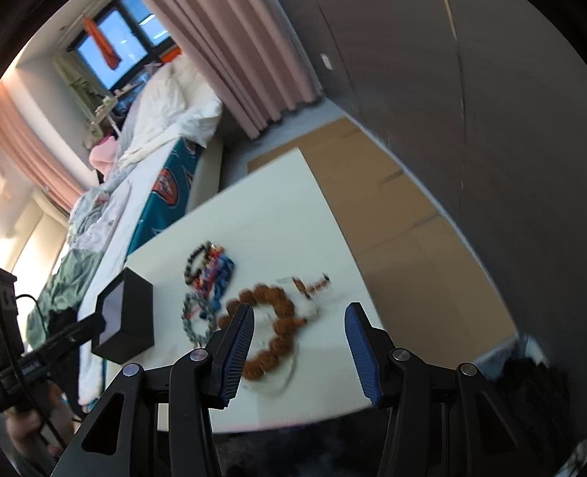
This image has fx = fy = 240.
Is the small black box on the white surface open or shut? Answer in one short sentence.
The small black box is open.

Could you estimate how far the surface at column 420, row 91 is from the camera (inches)? Return JSON.
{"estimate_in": 18.9}

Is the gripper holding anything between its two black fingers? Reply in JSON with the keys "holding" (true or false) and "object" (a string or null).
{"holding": false, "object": null}

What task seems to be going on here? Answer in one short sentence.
The gripper seems to be about to pick up beaded jewellery from a white tabletop, perhaps to tidy it away.

